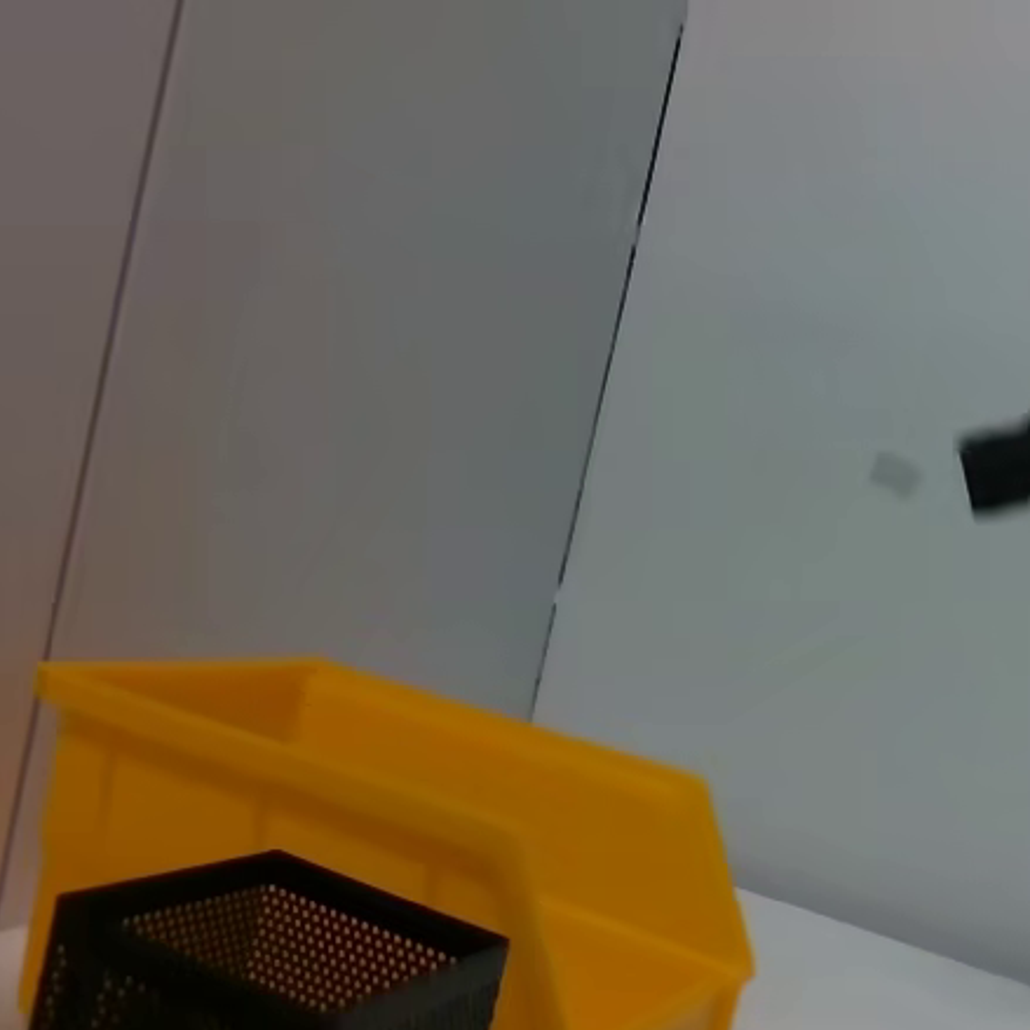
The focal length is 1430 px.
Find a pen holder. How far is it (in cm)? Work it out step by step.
Pixel: (261, 998)
Edges: (41, 988), (500, 988)
Apparent size = 500 − 41 = 459 px
Actual size ≈ 9.8 cm
Distance from the camera = focal length × actual size / apparent size = 1430 × 9.8 / 459 = 30.5 cm
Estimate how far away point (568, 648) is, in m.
0.94
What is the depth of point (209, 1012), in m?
0.28
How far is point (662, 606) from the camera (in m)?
0.92
